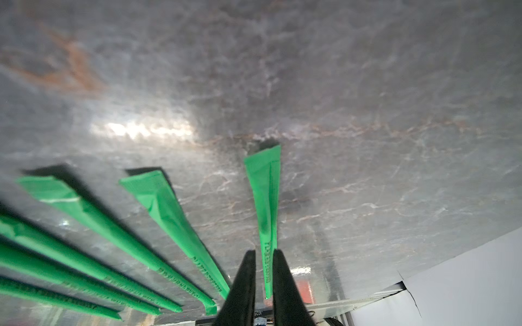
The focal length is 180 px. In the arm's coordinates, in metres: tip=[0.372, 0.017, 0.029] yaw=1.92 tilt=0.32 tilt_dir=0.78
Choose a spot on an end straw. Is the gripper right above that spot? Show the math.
End straw: at (266, 197)
Where the gripper would land: (260, 236)
Offset right in the image ≈ 0.003 m
Offset up in the image ≈ 0.034 m
Image right, in the arm's axes = (cos(yaw), sin(yaw)) = (cos(1.92), sin(1.92)) = (-0.342, 0.940)
Image up, in the arm's axes = (-sin(yaw), cos(yaw)) = (-0.940, -0.342)
Move = offset right * image right + offset up * image up = 0.003 * (-0.342, 0.940) + 0.034 * (-0.940, -0.342) = (-0.033, -0.009) m
Goal = tip + move = (0.372, 0.017) + (-0.033, -0.009) = (0.339, 0.008) m
Distance to move = sqrt((-0.033)^2 + (-0.009)^2) = 0.034 m
Lined up (within 0.02 m)? 0.034 >= 0.02, so no
